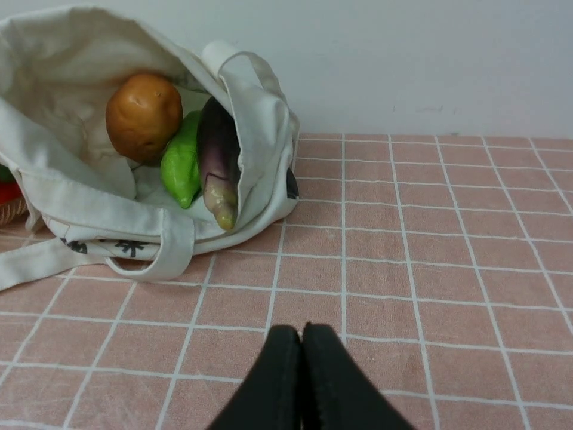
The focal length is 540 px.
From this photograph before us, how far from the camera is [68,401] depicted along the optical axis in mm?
300

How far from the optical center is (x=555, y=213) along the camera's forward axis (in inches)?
17.51

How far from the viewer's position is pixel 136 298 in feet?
1.207

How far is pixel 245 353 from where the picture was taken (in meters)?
0.328

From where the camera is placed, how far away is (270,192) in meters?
0.417

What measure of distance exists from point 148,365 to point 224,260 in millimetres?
104

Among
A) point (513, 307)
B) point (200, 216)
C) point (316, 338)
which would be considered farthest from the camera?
point (200, 216)

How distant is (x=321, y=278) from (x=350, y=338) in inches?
2.31

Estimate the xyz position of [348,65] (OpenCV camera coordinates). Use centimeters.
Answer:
(6.0, -14.7, 53.4)

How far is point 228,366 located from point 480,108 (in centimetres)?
37.8

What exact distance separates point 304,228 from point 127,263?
13.8cm

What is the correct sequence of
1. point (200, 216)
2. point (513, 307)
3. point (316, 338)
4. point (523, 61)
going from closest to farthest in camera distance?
1. point (316, 338)
2. point (513, 307)
3. point (200, 216)
4. point (523, 61)

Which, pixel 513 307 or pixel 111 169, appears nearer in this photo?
pixel 513 307

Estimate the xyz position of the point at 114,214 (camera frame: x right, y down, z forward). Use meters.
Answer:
(-0.114, 0.000, 0.360)

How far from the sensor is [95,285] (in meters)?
0.378

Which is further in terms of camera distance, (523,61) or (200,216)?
(523,61)

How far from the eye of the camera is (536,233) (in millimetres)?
423

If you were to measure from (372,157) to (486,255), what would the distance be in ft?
0.542

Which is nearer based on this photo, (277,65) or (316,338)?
(316,338)

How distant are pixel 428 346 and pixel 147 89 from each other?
0.292 meters

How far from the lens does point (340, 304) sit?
360 millimetres

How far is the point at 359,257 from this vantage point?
40.1 cm

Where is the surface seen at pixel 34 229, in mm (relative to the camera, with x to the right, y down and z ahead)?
(-199, 11, 429)
